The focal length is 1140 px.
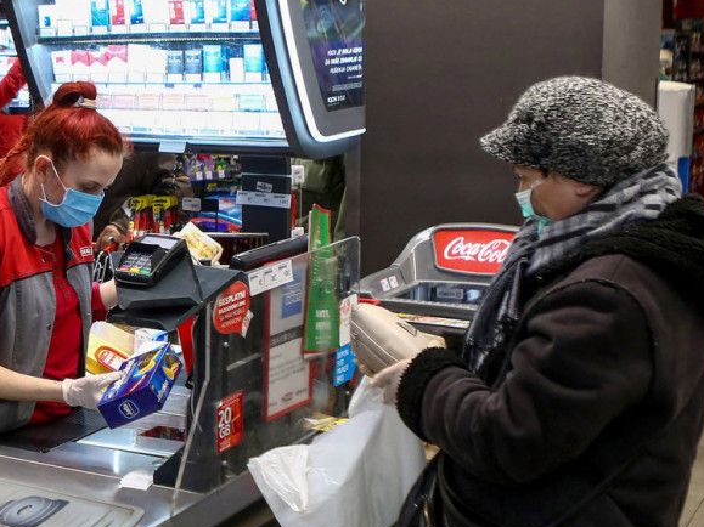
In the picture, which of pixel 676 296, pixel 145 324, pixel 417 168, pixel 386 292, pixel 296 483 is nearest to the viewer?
pixel 676 296

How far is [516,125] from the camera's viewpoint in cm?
184

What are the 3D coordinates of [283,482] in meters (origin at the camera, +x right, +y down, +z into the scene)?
(-0.12, 0.39, 1.99)

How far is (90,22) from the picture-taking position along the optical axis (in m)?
4.62

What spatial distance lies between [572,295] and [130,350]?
1.32 meters

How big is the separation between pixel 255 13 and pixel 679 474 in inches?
108

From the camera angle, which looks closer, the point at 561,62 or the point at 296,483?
the point at 296,483

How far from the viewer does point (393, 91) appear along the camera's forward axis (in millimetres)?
3960

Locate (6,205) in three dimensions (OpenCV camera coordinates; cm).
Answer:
(-73, -12, 241)

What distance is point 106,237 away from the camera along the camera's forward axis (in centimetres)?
399

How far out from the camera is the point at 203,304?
2033 mm

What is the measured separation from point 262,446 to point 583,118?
979 millimetres

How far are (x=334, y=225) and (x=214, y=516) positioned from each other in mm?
2979

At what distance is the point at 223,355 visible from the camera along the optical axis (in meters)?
2.11

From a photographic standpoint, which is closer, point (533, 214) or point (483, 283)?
point (533, 214)

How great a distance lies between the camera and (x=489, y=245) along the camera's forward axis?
3.49 m

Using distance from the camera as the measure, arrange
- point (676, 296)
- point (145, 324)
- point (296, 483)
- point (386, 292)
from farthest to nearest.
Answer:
point (386, 292), point (145, 324), point (296, 483), point (676, 296)

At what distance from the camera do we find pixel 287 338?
236 cm

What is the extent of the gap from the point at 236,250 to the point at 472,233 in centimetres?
78

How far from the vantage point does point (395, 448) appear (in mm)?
2018

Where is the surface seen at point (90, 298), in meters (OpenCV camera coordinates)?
(-0.61, 0.08, 2.65)

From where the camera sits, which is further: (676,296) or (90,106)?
(90,106)

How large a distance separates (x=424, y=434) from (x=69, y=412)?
1071 mm
